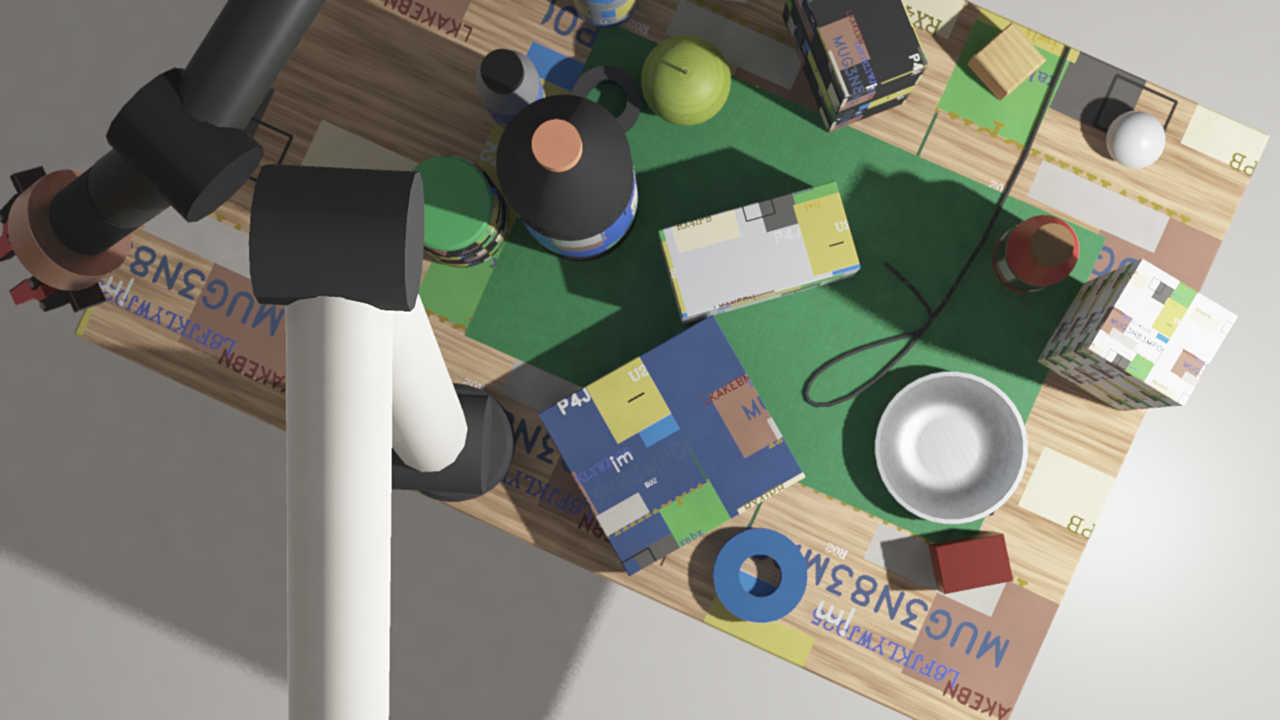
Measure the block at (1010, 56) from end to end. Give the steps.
True size ≈ 4.4 cm
Edges: (984, 81), (1028, 41)
Apparent size = sqrt((1028 - 984)^2 + (81 - 41)^2) = 59 px
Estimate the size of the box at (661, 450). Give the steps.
True size ≈ 14.8 cm
Edges: (583, 495), (758, 395)
Apparent size = sqrt((758 - 583)^2 + (495 - 395)^2) = 202 px
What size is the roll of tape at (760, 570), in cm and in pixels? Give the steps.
True size ≈ 7.0 cm
Edges: (760, 528), (760, 622)
Apparent size = 622 - 528 = 94 px
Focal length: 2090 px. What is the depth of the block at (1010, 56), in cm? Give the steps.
Depth = focal length * true size / apparent size = 2090 * 4.4 / 59 = 155.9 cm
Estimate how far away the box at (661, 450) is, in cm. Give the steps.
Depth = focal length * true size / apparent size = 2090 * 14.8 / 202 = 153.1 cm
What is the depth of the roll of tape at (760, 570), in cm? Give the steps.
Depth = focal length * true size / apparent size = 2090 * 7.0 / 94 = 155.6 cm
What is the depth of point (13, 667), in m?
2.203
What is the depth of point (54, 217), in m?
1.241
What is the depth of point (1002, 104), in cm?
158.4
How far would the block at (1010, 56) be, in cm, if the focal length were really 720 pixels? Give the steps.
Depth = focal length * true size / apparent size = 720 * 4.4 / 59 = 53.7 cm
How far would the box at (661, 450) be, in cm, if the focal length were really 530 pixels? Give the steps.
Depth = focal length * true size / apparent size = 530 * 14.8 / 202 = 38.8 cm
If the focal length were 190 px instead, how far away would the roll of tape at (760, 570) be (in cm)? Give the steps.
Depth = focal length * true size / apparent size = 190 * 7.0 / 94 = 14.1 cm
